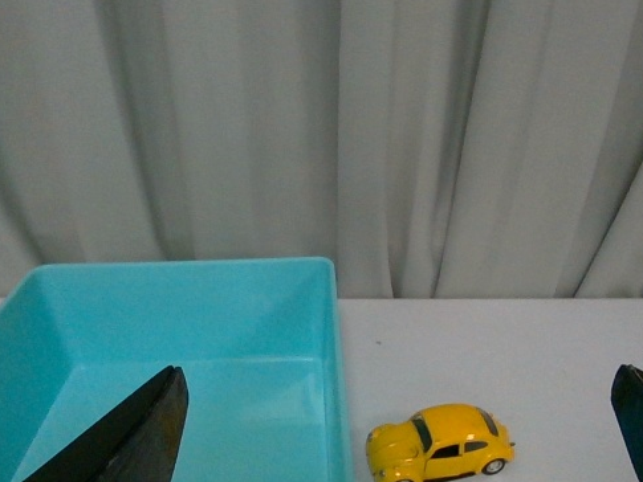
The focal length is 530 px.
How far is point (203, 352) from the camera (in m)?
0.47
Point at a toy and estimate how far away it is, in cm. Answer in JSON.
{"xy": [439, 446], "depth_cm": 36.0}
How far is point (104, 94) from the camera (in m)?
0.42
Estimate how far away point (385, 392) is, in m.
0.45
